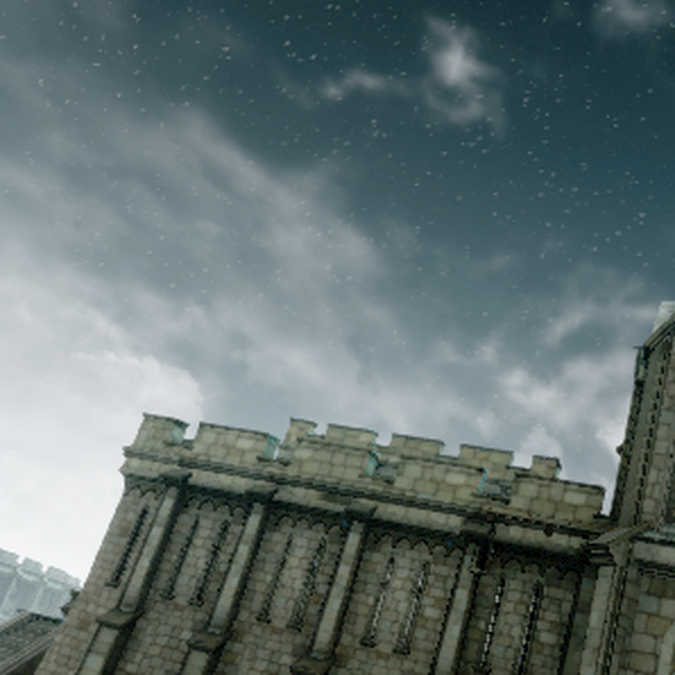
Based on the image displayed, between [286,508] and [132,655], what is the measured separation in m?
5.92

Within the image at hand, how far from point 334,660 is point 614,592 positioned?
7.95 m

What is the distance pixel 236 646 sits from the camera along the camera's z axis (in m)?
19.9

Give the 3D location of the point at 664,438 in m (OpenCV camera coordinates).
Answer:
(7.92, 2.41, 16.37)

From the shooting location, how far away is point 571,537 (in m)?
17.9

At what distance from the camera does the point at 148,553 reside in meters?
22.2

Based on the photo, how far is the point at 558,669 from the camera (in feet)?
53.3

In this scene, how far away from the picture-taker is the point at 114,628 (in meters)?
20.9

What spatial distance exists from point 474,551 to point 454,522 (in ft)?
3.65

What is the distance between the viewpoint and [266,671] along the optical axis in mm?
19105

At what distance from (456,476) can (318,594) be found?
5.10 m

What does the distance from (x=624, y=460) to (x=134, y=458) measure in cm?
1520

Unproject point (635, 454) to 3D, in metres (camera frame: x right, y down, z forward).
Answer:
(7.24, 2.82, 16.53)

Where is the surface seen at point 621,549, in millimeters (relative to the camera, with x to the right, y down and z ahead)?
(6331, 4726, 14887)

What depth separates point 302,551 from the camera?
68.0 feet

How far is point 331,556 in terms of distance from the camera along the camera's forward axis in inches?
801

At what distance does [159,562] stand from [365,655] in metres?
7.21

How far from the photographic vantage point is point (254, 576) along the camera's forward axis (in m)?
20.8
